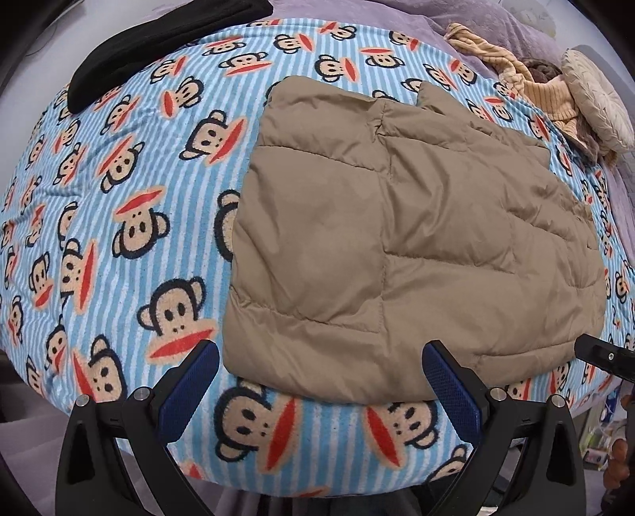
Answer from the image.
Input: Guess how far the monkey-print blanket at pixel 119,199 is from the lens. (in inches)
Output: Roughly 7.8 in.
Input: Guess how far the point at 448,252 is from the lens. (in inches)
Output: Roughly 6.9 in.
Input: Guess how far the point at 221,78 is from the lens. (in inches)
Output: Roughly 9.5 in.
Input: Guess how far the point at 366,318 is from the lens. (in inches)
Output: Roughly 6.8 in.
Input: Guess how far the point at 233,294 is from the lens. (in inches)
Output: Roughly 6.3 in.
Input: Guess how far the point at 353,372 is from the lens. (in inches)
Output: Roughly 6.4 in.
Input: what is distance of the point at 322,305 to the camera
(in inches)
Output: Roughly 6.4 in.
Input: From where this photo was taken, how far away is the point at 380,221 in inches?
Output: Roughly 6.7 in.
